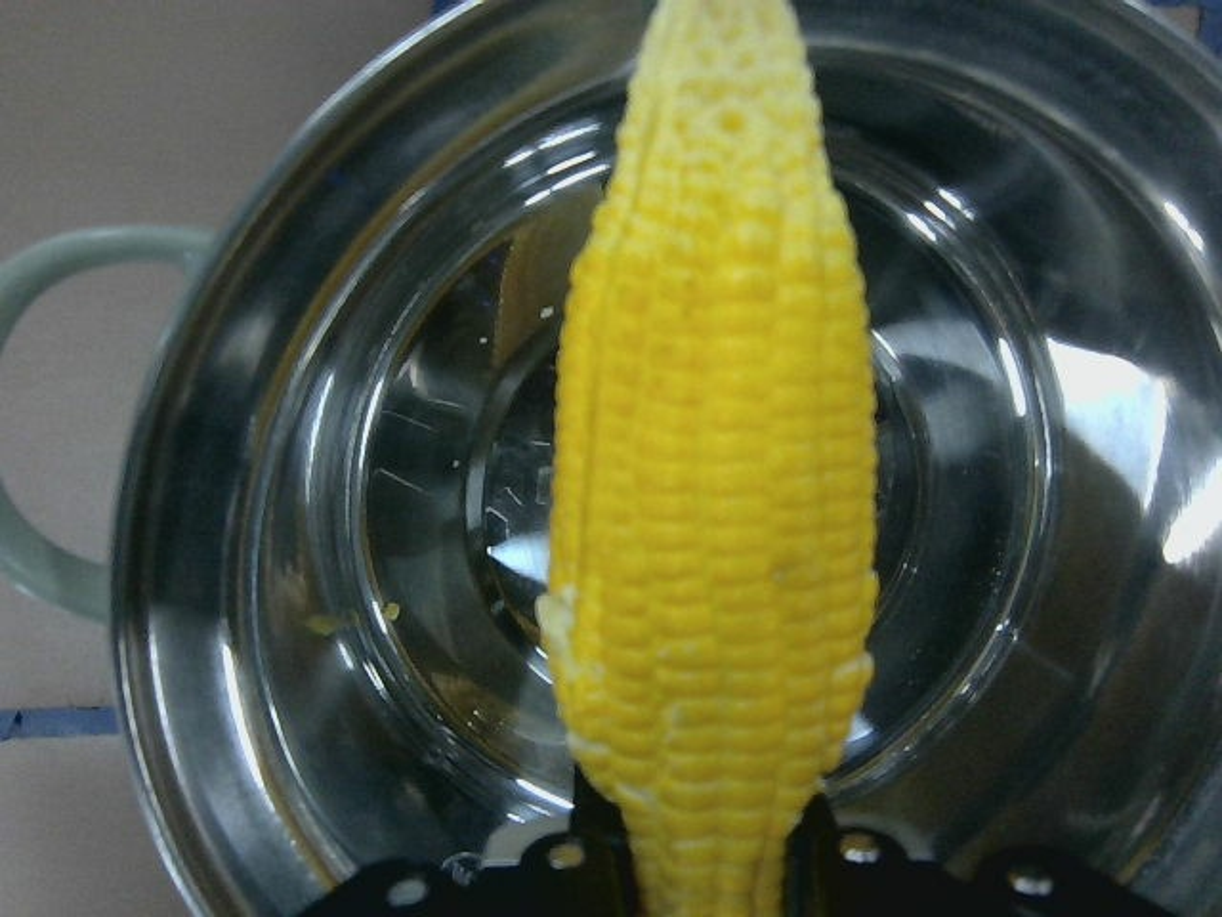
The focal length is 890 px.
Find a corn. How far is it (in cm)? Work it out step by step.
Location: (707, 610)
Edges: (556, 458), (875, 458)
Span in the image = 875 - 556 = 319 px
Actual span ~ 4.3 cm
Distance from the camera = focal length * actual span / span in the image = 890 * 4.3 / 319 = 12.0 cm
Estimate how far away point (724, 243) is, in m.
0.108
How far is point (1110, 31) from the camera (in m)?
0.149
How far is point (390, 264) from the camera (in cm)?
17.7
